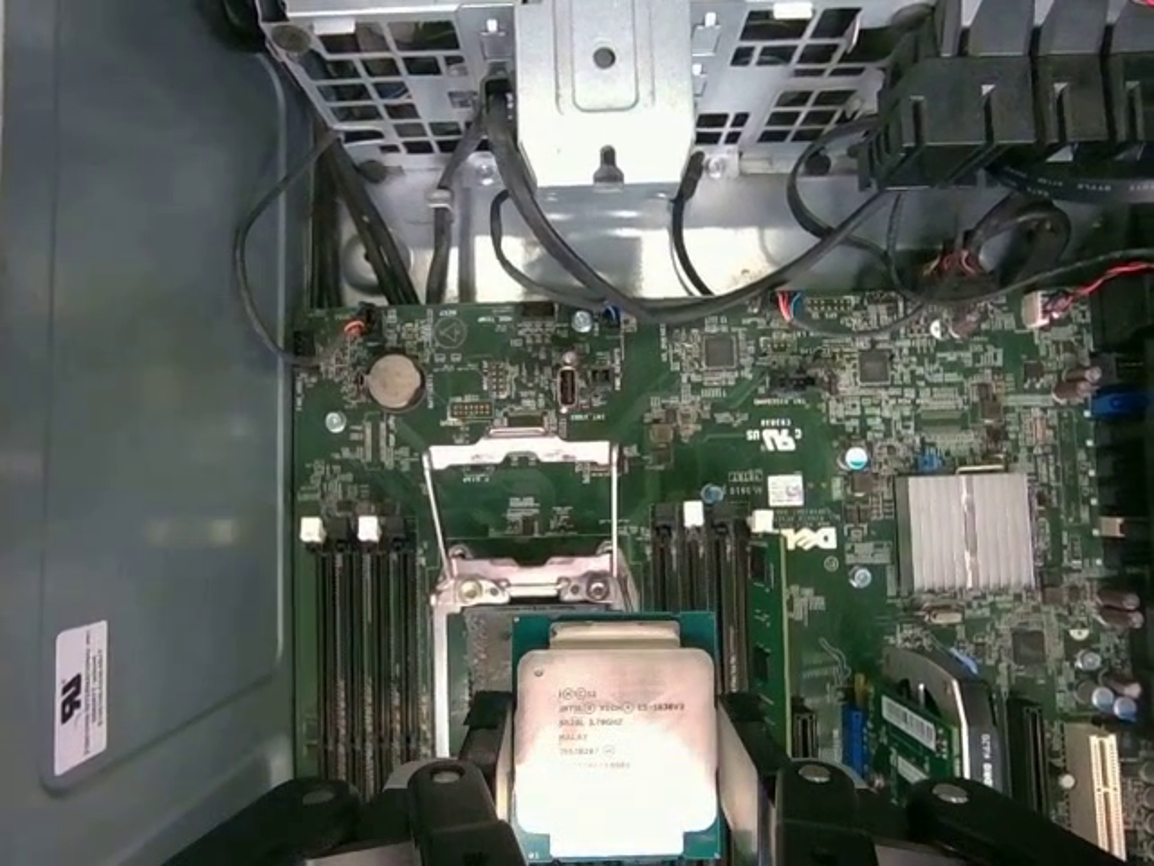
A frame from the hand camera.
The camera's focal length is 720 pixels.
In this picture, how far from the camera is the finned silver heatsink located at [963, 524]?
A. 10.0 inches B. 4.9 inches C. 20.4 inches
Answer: A
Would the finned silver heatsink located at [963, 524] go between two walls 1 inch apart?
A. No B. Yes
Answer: A
